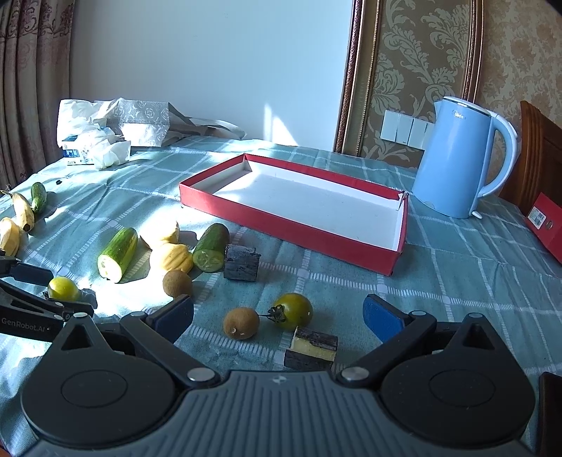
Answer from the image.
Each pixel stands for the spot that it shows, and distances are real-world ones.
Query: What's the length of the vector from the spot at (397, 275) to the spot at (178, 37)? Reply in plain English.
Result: The spot at (397, 275) and the spot at (178, 37) sit about 0.989 m from each other.
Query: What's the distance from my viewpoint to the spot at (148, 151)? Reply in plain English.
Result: From where the picture was taken, the spot at (148, 151) is about 0.595 m away.
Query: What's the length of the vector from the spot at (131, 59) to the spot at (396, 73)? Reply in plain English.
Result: The spot at (131, 59) and the spot at (396, 73) are 0.969 m apart.
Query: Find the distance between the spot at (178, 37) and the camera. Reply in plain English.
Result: The scene depth at the spot at (178, 37) is 0.694 m.
